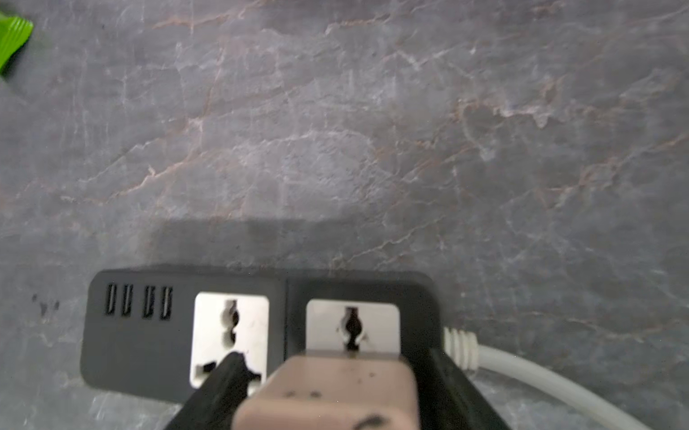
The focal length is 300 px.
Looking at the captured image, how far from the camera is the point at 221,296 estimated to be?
122 millimetres

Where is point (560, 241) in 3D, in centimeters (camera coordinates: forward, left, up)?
(12.2, -8.5, -0.9)

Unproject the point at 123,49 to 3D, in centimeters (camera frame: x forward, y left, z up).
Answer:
(19.2, 14.9, 10.4)

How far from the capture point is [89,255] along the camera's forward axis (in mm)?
183

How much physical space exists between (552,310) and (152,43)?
0.256 m

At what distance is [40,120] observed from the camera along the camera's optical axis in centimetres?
20.6

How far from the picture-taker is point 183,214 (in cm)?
16.8

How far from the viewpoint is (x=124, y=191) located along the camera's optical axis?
0.591 feet

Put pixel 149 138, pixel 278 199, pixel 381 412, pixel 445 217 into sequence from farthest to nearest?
1. pixel 149 138
2. pixel 278 199
3. pixel 445 217
4. pixel 381 412

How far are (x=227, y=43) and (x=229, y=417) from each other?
174 millimetres

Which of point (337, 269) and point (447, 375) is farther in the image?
point (337, 269)

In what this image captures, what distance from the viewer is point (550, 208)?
124mm

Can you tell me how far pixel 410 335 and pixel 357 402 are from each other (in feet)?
0.116

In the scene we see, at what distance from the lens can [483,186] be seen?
0.130m

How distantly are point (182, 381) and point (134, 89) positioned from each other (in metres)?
0.167

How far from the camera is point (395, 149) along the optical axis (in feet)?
0.463

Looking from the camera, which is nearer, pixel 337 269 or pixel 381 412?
pixel 381 412
